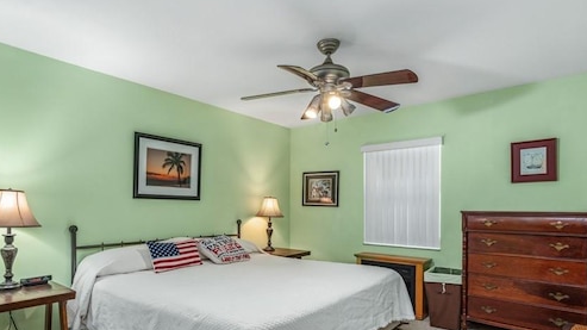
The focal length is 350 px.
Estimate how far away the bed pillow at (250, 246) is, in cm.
425.8
